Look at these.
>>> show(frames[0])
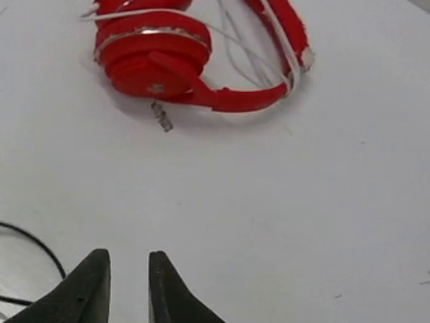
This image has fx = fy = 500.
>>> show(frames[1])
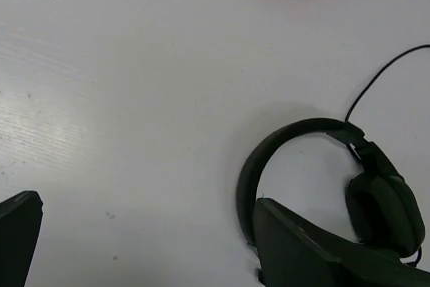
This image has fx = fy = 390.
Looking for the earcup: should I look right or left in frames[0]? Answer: left
